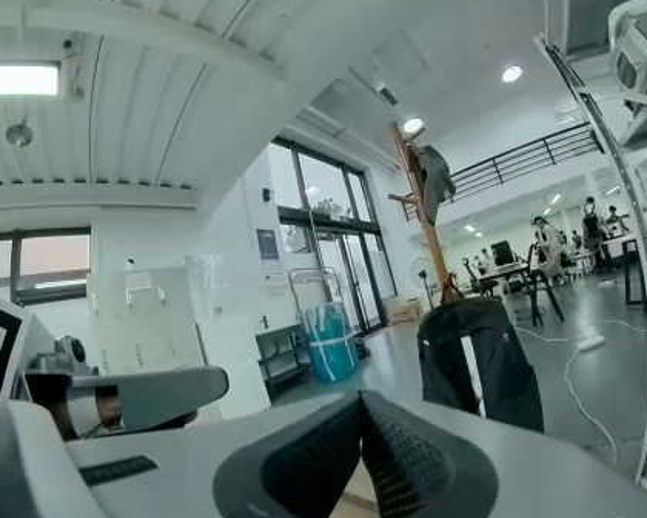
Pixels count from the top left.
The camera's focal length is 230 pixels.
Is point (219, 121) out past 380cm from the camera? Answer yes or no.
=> no
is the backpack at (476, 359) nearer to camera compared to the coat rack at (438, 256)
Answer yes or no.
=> yes
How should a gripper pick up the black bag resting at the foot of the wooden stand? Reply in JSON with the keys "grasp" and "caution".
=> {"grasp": "Pinch a strap or a fold of fabric near the top and lift slowly", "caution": "Avoid knocking over the wooden stand, and stop if the bag is too heavy"}
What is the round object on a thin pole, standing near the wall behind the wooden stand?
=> It looks like a standing electric fan.
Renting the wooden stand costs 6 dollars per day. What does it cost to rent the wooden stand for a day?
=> 6 dollars
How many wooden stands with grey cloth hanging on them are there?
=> There is one wooden stand with grey cloth hanging on it.
